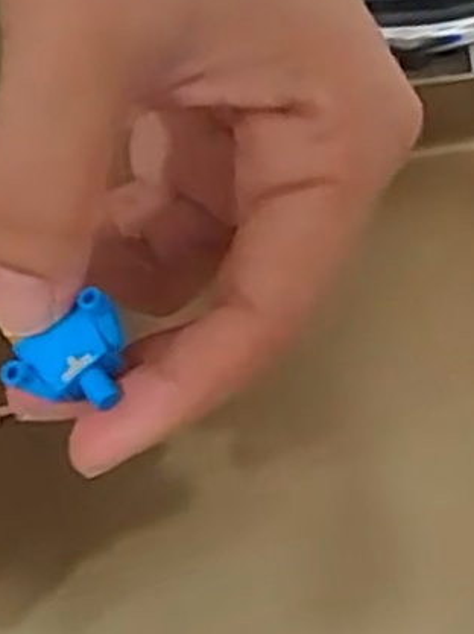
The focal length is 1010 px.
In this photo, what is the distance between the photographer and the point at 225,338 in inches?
6.71

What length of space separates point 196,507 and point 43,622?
1.77 inches

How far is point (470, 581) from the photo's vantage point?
9.34 inches

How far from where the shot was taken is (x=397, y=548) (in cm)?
24.0

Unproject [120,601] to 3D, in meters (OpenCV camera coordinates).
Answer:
(-0.027, 0.066, 0.230)

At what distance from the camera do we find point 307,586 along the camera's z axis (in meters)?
0.233

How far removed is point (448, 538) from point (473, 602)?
0.016 meters

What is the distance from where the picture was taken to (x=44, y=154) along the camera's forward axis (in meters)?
0.155

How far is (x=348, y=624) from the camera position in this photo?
0.753 ft

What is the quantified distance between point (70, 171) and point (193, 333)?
3.5cm

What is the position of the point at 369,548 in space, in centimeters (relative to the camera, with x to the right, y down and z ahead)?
(3.2, 5.5, 24.0)

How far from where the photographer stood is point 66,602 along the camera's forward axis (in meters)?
0.230

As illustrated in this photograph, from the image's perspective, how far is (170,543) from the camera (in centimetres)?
23.8

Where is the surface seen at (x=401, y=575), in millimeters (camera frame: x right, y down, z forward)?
(39, 61, 237)

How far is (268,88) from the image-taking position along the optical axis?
0.545ft
